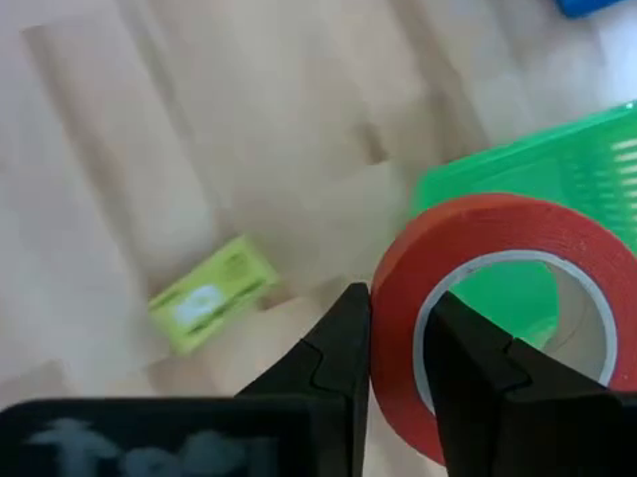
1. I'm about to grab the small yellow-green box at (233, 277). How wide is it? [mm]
25 millimetres
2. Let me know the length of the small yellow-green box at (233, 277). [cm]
5.3 centimetres
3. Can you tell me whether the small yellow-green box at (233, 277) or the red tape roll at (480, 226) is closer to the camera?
The red tape roll
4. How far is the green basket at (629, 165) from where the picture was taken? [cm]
23.5 centimetres
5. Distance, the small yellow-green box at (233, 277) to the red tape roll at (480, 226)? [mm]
132 millimetres
